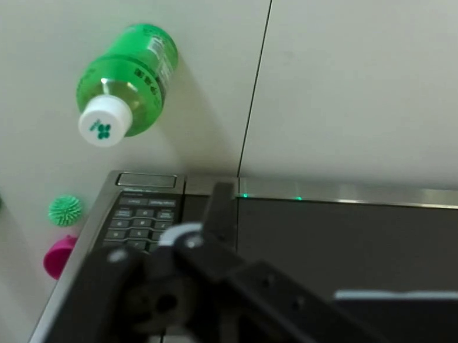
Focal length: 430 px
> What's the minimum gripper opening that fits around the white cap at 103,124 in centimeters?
3
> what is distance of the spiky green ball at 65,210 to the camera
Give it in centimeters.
52
